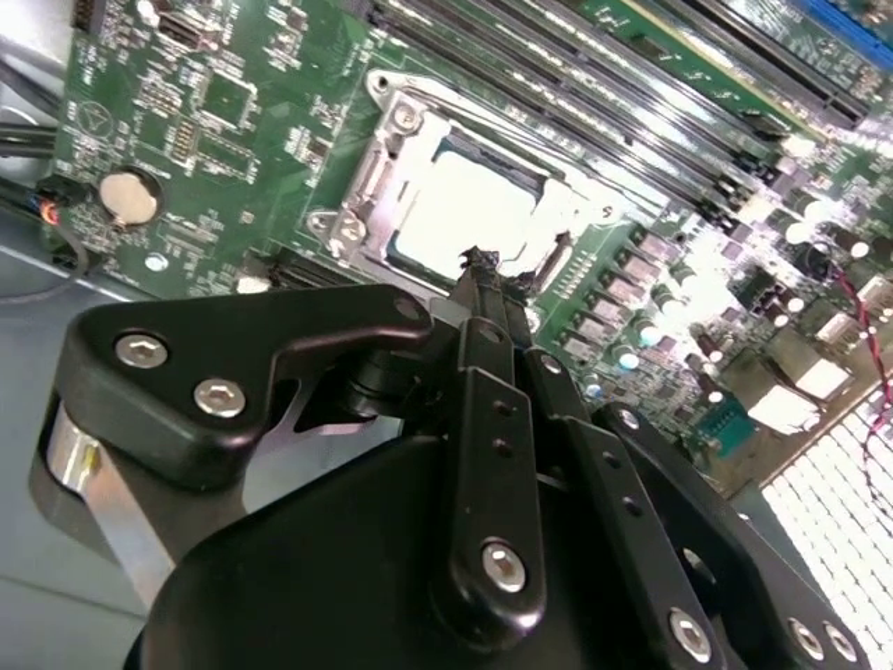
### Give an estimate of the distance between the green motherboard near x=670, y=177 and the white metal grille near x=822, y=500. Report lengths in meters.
0.135 meters

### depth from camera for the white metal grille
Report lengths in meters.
0.207 meters

